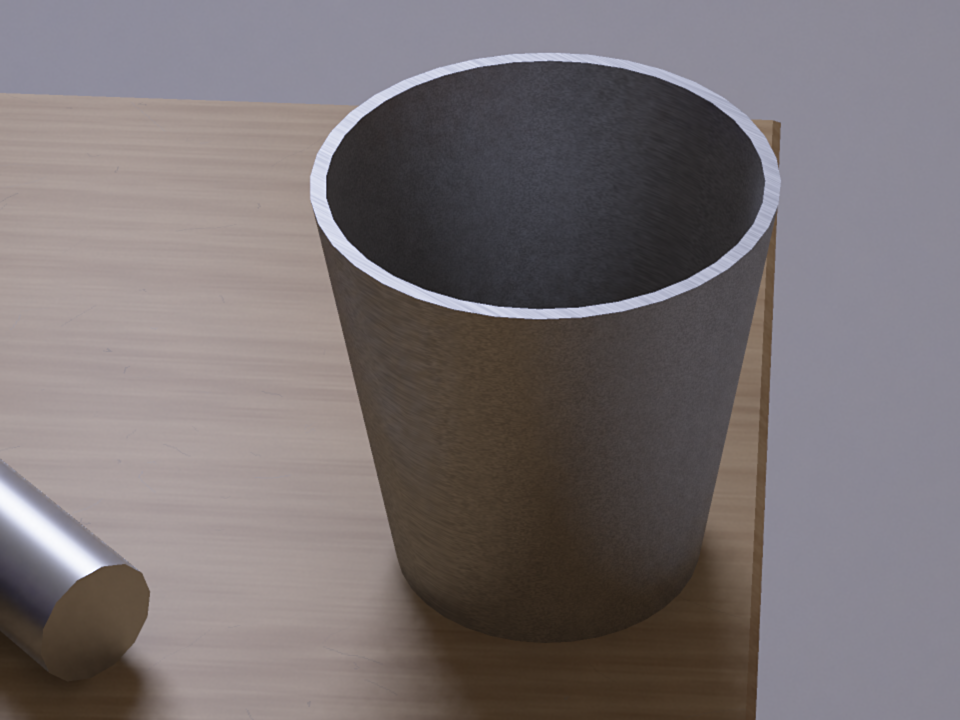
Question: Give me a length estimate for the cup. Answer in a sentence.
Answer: I'd say 11.8 cm.

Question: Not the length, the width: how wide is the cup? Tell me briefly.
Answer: Approximately 8.1 cm.

